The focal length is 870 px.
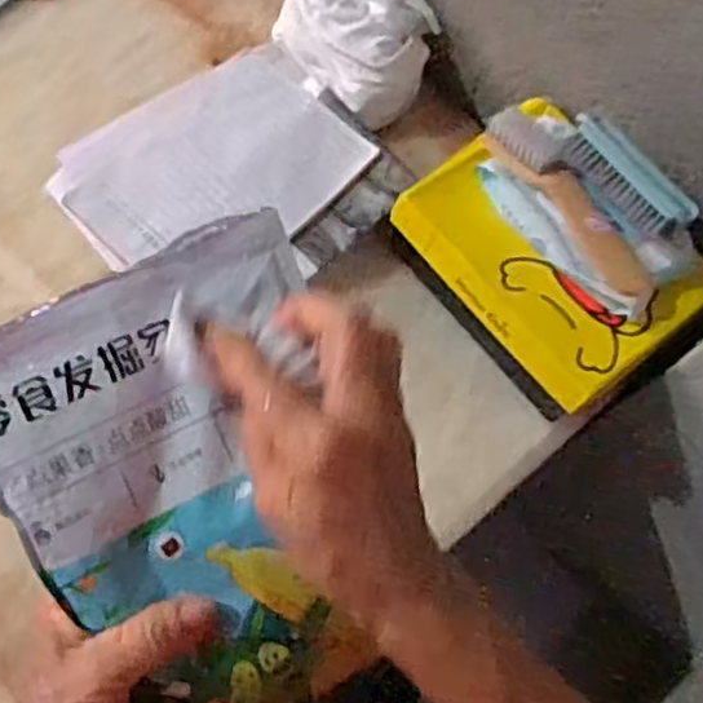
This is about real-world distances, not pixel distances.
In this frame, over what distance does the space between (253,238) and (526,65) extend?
58.5cm

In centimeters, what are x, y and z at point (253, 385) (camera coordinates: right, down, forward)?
(-3.9, 1.4, 34.7)

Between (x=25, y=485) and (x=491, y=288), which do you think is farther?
(x=491, y=288)

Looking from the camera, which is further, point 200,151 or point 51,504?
point 200,151

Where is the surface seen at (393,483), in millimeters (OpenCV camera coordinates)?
(16, 52, 341)

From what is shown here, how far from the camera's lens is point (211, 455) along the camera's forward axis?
380 millimetres

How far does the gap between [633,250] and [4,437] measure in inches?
24.25

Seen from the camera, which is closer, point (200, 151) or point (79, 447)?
point (79, 447)

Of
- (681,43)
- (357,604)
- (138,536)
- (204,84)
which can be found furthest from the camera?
(204,84)

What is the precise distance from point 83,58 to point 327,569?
2.576 ft

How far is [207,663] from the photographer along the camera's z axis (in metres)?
0.368

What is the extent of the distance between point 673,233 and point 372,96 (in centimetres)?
32.8

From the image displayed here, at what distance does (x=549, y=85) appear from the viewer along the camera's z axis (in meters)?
0.877

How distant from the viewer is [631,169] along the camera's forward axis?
0.792 m

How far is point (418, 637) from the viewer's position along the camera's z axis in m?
0.335

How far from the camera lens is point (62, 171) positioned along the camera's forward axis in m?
0.877

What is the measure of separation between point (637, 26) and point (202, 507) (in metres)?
0.591

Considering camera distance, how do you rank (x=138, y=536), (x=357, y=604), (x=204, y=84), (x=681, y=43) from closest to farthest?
(x=357, y=604)
(x=138, y=536)
(x=681, y=43)
(x=204, y=84)

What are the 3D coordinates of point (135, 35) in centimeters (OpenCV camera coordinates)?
(-23.8, -34.4, 97.0)

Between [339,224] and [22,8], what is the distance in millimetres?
444

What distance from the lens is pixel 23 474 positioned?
1.158 ft

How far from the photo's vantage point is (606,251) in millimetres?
810

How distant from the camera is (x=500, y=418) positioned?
0.834 meters
